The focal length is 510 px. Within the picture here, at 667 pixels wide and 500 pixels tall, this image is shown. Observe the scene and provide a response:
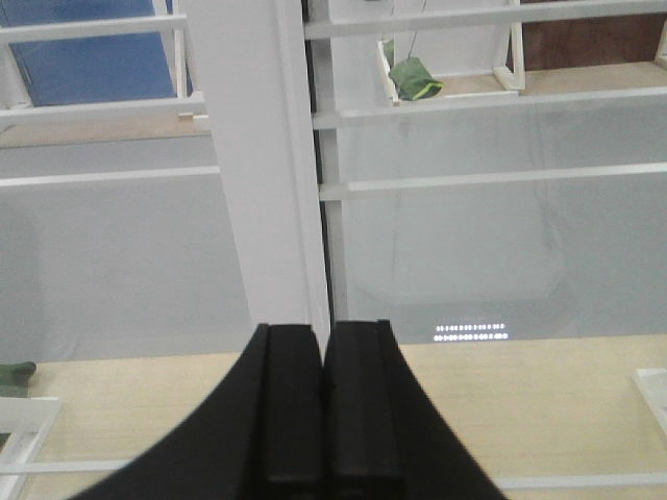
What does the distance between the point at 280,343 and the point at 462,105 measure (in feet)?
1.171

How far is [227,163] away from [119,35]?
134 mm

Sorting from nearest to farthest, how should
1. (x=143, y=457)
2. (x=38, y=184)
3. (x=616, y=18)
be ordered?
(x=143, y=457) → (x=616, y=18) → (x=38, y=184)

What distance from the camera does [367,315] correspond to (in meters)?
0.555

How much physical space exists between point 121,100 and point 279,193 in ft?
0.486

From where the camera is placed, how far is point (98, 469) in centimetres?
103.0

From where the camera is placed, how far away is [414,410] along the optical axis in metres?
0.085

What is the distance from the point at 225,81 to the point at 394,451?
331 mm

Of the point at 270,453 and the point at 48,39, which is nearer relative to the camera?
the point at 270,453

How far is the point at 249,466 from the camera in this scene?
0.071m

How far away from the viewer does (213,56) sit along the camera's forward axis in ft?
1.171

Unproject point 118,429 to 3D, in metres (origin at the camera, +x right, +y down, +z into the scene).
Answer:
(-0.404, 0.405, 1.037)

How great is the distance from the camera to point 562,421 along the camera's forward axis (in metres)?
1.041

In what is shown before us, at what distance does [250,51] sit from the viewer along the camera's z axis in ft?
1.168

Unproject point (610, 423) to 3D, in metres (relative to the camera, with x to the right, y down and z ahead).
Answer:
(0.574, 0.394, 1.041)

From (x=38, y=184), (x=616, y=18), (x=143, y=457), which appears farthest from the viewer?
(x=38, y=184)

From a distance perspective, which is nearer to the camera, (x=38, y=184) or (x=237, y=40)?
(x=237, y=40)

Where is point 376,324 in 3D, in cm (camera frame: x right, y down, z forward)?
(1.2, 2.1, 11.2)

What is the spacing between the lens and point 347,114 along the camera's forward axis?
1.268 ft

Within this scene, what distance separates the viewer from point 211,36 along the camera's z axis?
0.350 meters

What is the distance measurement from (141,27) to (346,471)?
1.362 feet

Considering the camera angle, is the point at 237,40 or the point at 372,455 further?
the point at 237,40

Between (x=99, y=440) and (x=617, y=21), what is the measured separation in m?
1.094
